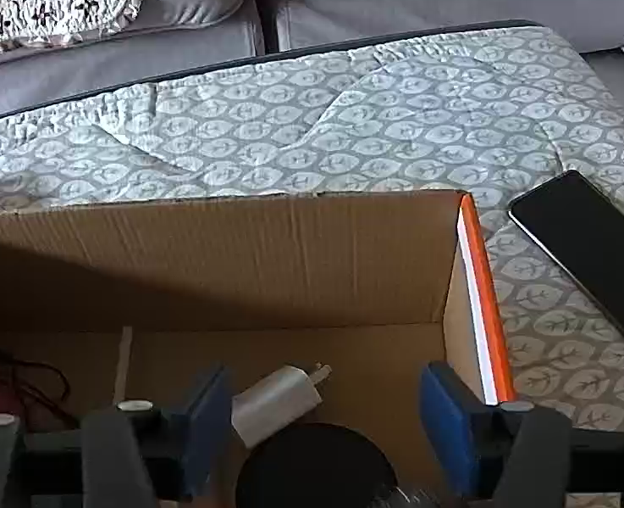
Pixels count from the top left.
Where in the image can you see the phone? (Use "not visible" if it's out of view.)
(615, 270)
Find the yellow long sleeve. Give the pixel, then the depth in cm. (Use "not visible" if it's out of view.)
not visible
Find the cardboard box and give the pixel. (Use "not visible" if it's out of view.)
(191, 249)
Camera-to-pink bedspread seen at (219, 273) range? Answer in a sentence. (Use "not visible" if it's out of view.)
not visible
